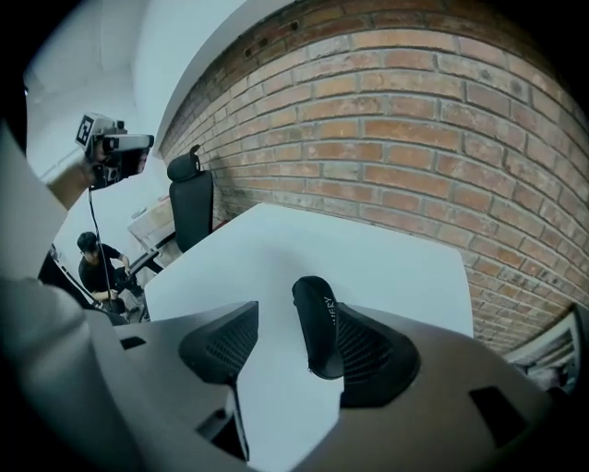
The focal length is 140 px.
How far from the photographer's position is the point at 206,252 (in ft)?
1.368

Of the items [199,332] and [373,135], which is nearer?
[199,332]

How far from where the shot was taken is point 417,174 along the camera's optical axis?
0.258 meters

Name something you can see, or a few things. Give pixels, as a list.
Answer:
- black glasses case [317, 323]

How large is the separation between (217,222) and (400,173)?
143.9 cm

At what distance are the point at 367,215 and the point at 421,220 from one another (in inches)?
6.22

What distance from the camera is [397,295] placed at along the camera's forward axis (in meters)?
0.231

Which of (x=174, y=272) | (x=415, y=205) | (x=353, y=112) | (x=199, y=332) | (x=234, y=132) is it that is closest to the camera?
(x=199, y=332)

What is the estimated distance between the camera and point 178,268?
371mm

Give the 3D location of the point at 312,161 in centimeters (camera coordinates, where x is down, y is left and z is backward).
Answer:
(-23.8, -5.7, -41.0)

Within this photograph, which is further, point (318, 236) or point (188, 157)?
point (188, 157)

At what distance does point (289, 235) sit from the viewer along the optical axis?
437 millimetres

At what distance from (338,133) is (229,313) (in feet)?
1.425

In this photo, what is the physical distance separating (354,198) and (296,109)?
32.2 cm

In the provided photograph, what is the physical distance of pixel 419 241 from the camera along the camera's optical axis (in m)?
0.324

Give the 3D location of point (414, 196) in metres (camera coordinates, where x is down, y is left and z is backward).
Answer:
(-0.103, -0.314, -0.290)

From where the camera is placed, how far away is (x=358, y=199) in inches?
15.49

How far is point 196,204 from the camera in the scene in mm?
643
